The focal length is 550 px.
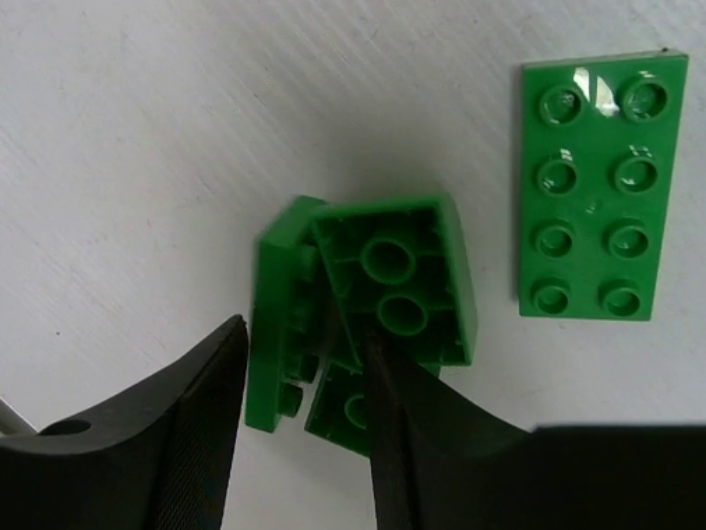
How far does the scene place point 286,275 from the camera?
132mm

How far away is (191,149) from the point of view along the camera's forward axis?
15.8cm

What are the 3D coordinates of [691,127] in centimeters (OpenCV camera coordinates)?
(7.5, -3.1, 12.5)

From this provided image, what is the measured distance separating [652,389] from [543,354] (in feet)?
0.101

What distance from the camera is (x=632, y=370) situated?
15.5 cm

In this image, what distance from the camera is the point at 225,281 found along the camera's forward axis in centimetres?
17.7

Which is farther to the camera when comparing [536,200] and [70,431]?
[536,200]

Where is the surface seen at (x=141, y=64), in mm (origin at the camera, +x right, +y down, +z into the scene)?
(-59, -56, 150)

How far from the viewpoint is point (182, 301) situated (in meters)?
0.186

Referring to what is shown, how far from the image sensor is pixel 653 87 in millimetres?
116

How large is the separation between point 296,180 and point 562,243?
7.2cm

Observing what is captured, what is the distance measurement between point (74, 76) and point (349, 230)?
0.097 m

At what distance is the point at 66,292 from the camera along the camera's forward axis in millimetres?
198

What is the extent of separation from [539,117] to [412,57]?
0.033 m

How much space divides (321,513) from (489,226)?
5.53 inches

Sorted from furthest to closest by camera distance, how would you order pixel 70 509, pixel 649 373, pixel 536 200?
pixel 649 373
pixel 536 200
pixel 70 509

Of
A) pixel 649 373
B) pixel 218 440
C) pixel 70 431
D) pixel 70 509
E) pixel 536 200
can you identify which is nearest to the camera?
pixel 70 509

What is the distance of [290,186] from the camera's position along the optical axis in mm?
155

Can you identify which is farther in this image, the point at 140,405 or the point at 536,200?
the point at 536,200

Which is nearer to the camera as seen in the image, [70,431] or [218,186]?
[70,431]

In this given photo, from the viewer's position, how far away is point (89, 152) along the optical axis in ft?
0.549

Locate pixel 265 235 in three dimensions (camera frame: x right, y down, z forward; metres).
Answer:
(-0.022, -0.007, 0.135)

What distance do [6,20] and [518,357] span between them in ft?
0.589
